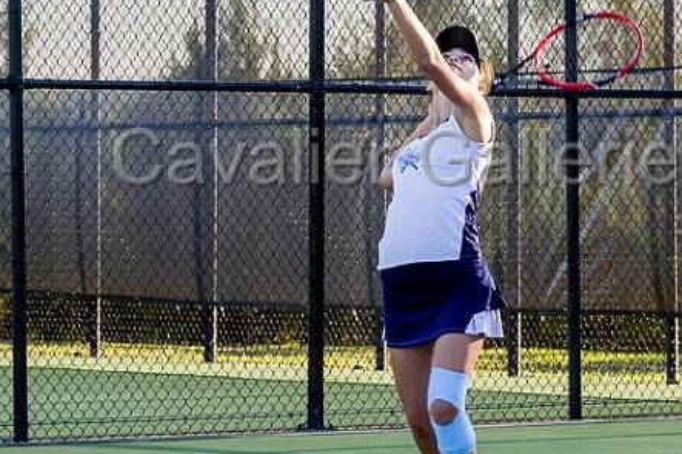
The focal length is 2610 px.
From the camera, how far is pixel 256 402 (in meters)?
15.0

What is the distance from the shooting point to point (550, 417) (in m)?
13.2

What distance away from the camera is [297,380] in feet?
53.9

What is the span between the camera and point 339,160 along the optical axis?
668 inches

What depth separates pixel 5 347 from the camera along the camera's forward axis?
19.2 m

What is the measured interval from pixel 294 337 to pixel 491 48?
2.55 metres

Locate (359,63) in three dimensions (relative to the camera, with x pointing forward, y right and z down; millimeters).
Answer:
(17185, 121, -1075)

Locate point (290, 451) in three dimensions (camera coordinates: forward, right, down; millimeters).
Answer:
(11619, -225, 996)

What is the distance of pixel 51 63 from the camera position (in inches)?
724

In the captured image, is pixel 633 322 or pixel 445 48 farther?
pixel 633 322

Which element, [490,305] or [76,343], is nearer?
[490,305]

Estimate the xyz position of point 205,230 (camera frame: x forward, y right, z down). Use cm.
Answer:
(1756, -91, 2)

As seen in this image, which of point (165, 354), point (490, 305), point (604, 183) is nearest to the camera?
point (490, 305)

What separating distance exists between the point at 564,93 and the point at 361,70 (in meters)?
4.81

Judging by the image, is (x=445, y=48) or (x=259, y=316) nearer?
(x=445, y=48)

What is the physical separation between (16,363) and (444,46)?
4018mm

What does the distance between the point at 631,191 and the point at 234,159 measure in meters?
3.20

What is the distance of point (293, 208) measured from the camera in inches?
672

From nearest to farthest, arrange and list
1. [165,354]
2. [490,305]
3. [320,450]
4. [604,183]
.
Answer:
1. [490,305]
2. [320,450]
3. [604,183]
4. [165,354]

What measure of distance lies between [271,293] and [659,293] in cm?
290

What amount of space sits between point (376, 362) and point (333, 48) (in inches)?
82.4

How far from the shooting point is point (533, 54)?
434 inches

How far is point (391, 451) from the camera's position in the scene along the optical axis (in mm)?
11567
